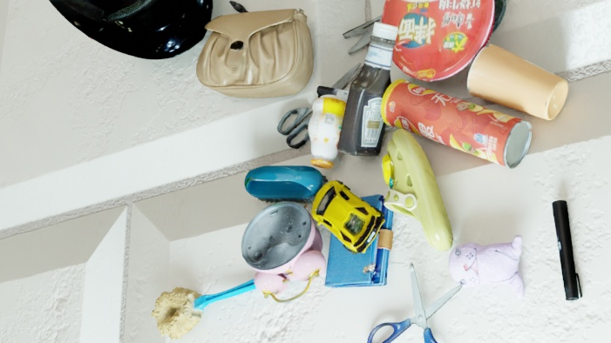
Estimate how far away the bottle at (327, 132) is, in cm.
122.9
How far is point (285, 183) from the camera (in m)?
1.208
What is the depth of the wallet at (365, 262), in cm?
116.1
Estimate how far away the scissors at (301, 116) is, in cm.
128.3
